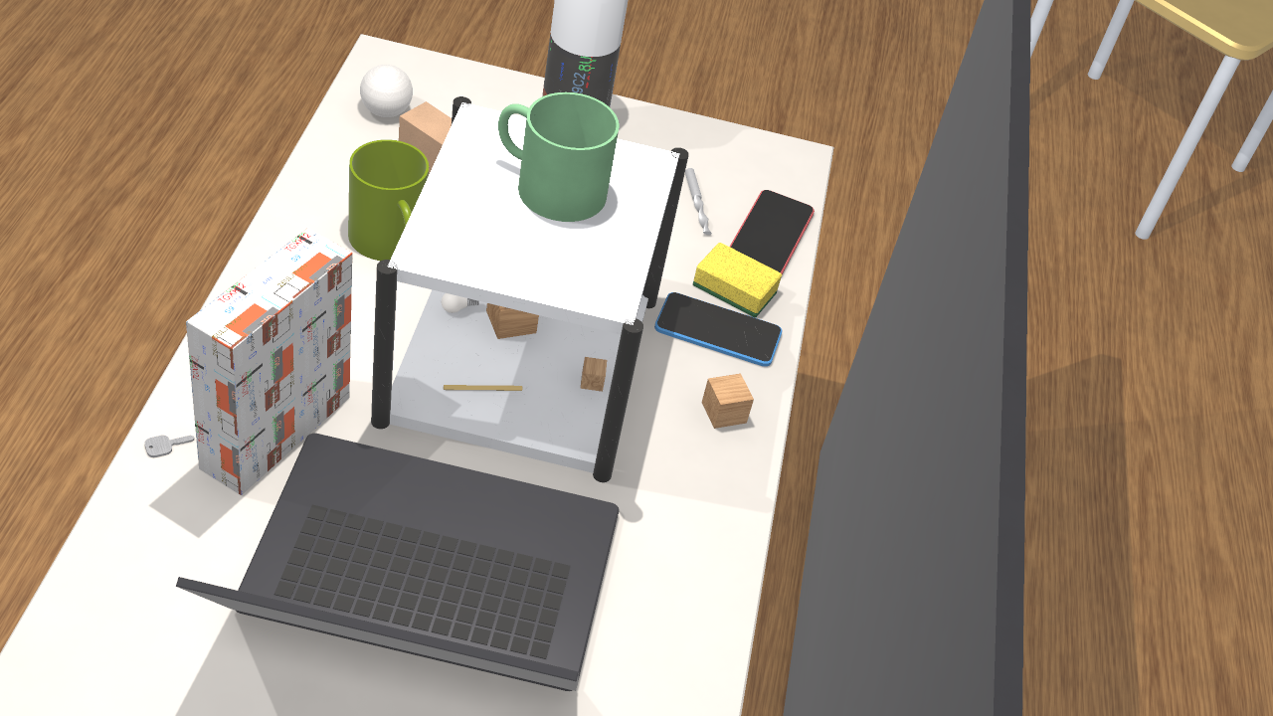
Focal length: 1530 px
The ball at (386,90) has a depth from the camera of 6 ft.
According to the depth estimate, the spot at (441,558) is 5 ft from the camera.
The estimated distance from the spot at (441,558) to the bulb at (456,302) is 1 ft.
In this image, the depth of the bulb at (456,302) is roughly 6 ft.
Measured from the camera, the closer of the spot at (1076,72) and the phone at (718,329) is the phone at (718,329).
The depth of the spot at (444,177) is 5 ft.
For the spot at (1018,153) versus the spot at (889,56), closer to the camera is the spot at (1018,153).
